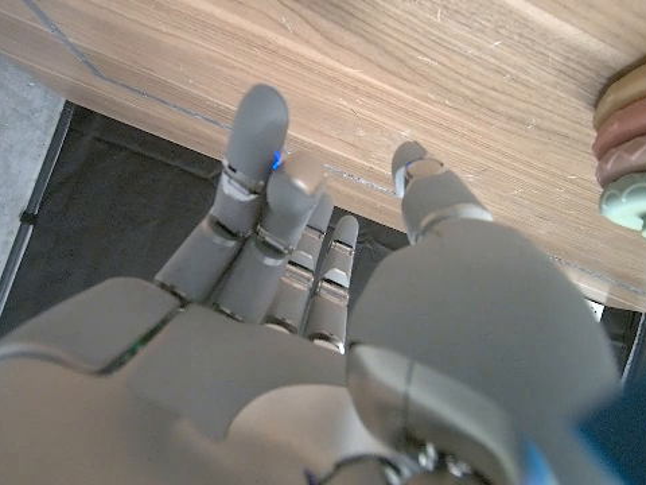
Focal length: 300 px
### Tell me if the surface at x=207, y=162 is beyond 200 cm from the camera. (Y/N)
N

### Find the depth of the surface at x=323, y=302. Answer in cm.
approximately 13.5 cm

### Is it more than 35 cm from the camera to the surface at x=338, y=54? (Y/N)
N

### For this image, determine the depth of the surface at x=7, y=22. Answer in cm.
approximately 37.9 cm

### For this image, determine the depth of the surface at x=121, y=227. Answer in cm.
approximately 68.2 cm

### How far off is the surface at x=602, y=123 from whoever took this picture? Answer in cm.
approximately 20.3 cm

